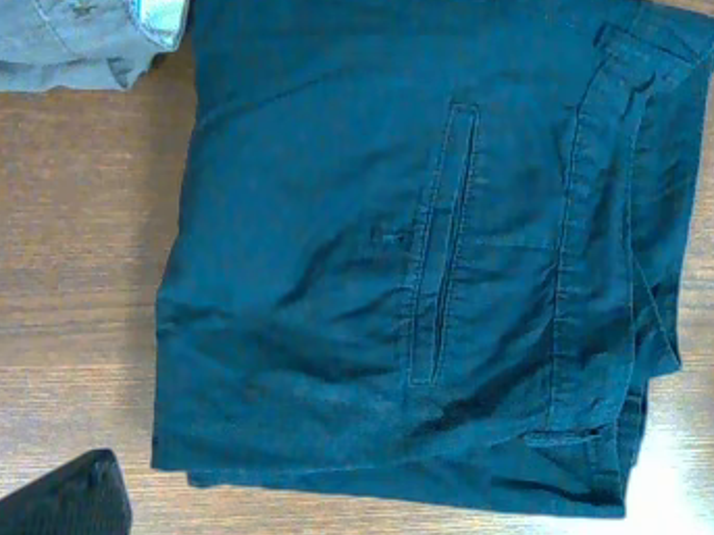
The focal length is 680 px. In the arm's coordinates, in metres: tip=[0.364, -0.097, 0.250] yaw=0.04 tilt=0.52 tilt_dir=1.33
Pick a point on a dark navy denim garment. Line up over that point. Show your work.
Dark navy denim garment: at (419, 294)
Going straight down, the gripper lands at: (381, 336)
Offset right in the image ≈ 0.018 m
Offset up in the image ≈ 0.019 m
Image right, in the arm's axes = (cos(yaw), sin(yaw)) = (cos(0.04), sin(0.04)) = (0.999, 0.040)
Image up, in the arm's axes = (-sin(yaw), cos(yaw)) = (-0.040, 0.999)
Move = offset right × image right + offset up × image up = 0.018 × (0.999, 0.040) + 0.019 × (-0.040, 0.999) = (0.017, 0.020) m
New position = tip + move = (0.364, -0.097) + (0.017, 0.020) = (0.381, -0.077) m
Length of the move = √(0.017² + 0.020²) = 0.026 m
Lined up before moving (within 0.02 m)? 0.026 ≥ 0.02, so no
